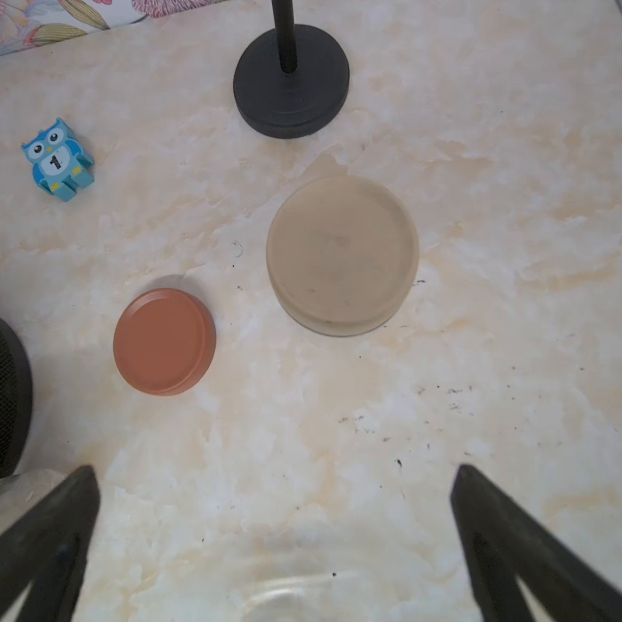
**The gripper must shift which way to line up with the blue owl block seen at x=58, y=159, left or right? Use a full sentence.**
Aligning the TCP with the blue owl block seen at x=58, y=159 requires a shift to the left.

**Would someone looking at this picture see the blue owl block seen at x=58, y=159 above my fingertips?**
Yes.

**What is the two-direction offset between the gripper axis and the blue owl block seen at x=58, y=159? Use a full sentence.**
To line the gripper up with the blue owl block seen at x=58, y=159 in its own frame, it should move 211 mm left and 37 mm up.

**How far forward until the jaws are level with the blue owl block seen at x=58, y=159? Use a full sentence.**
Moving straight along its axis, the tool tip reaches the level of the blue owl block seen at x=58, y=159 after 297 mm.

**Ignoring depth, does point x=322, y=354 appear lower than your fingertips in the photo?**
No.

